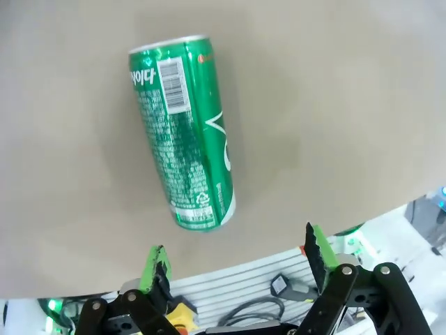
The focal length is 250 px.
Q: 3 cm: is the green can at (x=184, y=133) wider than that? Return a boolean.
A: True
